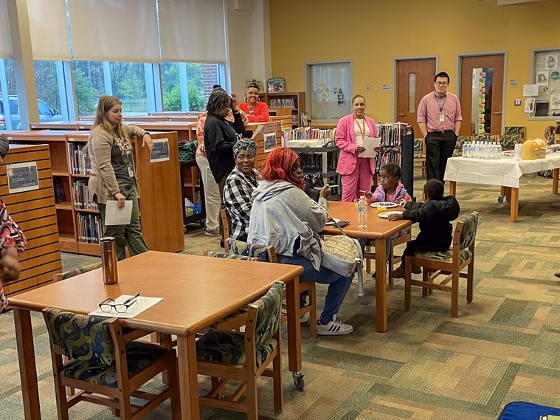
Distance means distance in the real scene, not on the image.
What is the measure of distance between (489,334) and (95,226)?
4039 mm

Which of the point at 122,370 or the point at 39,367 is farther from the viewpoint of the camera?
the point at 39,367

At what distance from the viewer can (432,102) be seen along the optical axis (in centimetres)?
851

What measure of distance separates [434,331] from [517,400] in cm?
102

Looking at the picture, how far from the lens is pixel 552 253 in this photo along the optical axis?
244 inches

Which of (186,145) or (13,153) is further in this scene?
(186,145)

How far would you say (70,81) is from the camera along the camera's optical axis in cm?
1067

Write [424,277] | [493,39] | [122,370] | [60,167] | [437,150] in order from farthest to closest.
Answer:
[493,39] > [437,150] > [60,167] > [424,277] > [122,370]

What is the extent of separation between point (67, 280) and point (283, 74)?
40.2 feet

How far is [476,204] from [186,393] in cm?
708

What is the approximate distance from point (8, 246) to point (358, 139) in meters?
4.87

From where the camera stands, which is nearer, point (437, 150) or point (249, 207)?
point (249, 207)

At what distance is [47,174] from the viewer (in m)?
5.43

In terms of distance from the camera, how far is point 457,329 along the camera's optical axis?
14.1ft

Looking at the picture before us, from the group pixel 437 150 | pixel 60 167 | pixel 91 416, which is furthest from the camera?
pixel 437 150

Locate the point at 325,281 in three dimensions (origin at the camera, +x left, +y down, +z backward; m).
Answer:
(-0.29, 0.46, -4.12)

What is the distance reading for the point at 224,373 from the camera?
9.26 feet

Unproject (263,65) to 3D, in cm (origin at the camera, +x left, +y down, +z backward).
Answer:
(37, -327, -1500)

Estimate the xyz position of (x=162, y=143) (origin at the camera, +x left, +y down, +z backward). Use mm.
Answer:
(1118, -630, -6256)

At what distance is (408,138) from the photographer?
28.9 feet

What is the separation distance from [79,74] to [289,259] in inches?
322

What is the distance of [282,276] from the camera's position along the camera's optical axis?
122 inches

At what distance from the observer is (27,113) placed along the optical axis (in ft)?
31.5
